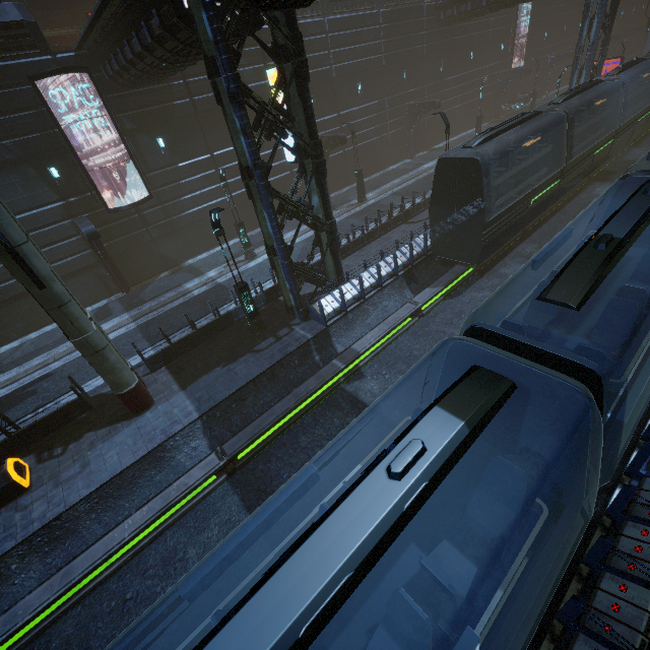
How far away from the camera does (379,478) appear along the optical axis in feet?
10.7

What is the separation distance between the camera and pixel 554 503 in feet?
18.9

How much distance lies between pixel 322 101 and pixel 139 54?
16362 mm

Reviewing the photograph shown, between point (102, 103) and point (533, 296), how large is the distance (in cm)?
2246

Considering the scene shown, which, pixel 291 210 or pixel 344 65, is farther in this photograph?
pixel 344 65

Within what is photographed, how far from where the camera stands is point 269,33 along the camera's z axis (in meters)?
21.8

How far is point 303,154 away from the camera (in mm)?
12625

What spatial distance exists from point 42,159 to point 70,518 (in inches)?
702

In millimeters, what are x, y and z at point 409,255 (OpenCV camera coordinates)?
(4277, -3509, 16391)

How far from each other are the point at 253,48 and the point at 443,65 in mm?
22231

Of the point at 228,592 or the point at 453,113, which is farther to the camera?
the point at 453,113

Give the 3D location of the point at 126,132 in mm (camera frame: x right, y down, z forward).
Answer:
(-11579, -11224, 18953)

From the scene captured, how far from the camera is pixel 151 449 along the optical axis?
35.0ft

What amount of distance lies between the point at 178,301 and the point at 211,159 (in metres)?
10.5

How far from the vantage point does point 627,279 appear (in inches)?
315

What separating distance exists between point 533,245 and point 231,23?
56.6 ft

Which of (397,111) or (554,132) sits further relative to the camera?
(397,111)

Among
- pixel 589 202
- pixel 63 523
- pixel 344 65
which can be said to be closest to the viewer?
pixel 63 523

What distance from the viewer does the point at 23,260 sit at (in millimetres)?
8359

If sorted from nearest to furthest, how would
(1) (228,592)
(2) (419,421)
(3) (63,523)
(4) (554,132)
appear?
(2) (419,421)
(1) (228,592)
(3) (63,523)
(4) (554,132)

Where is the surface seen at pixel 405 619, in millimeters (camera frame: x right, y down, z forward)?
(833, 3032, 3352)

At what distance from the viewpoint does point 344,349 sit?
13188 mm

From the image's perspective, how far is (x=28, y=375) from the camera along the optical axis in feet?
51.8
